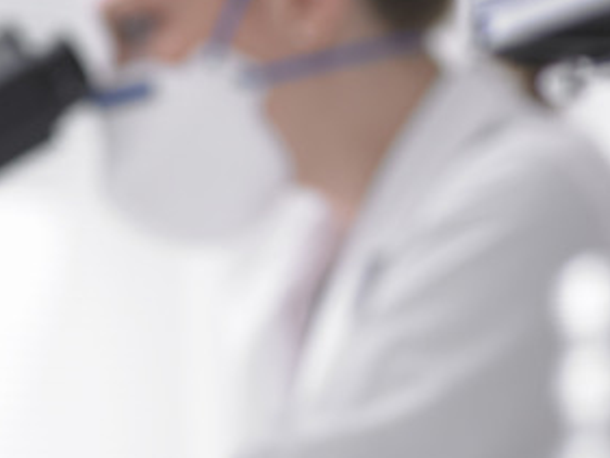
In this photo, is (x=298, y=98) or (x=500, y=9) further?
(x=298, y=98)

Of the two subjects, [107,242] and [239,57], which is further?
[107,242]

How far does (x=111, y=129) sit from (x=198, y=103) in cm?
10

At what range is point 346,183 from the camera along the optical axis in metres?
1.84

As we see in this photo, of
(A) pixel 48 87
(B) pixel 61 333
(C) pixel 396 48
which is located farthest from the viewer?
(B) pixel 61 333

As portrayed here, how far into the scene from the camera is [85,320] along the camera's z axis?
387cm

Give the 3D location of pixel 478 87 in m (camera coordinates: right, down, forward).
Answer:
(0.17, -0.14, 1.71)

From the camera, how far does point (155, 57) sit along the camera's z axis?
1.85 m

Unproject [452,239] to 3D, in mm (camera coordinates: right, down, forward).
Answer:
(124, 9, 1489)

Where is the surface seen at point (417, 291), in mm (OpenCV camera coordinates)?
(93, 52, 1459)

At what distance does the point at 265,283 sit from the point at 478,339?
2.10 ft

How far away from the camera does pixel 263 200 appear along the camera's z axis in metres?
1.89

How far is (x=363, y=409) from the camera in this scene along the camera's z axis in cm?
141

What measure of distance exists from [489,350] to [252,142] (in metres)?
0.51

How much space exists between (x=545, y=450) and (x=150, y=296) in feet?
8.38

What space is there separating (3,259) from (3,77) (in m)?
2.44

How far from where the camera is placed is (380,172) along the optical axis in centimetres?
174

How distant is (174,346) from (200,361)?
71mm

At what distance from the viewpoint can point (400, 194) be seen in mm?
1665

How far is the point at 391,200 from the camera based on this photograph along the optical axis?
1.67m

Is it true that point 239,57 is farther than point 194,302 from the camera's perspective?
No

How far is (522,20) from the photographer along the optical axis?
0.76 m

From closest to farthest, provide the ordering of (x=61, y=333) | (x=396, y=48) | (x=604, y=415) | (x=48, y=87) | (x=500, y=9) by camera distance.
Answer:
(x=604, y=415)
(x=500, y=9)
(x=48, y=87)
(x=396, y=48)
(x=61, y=333)
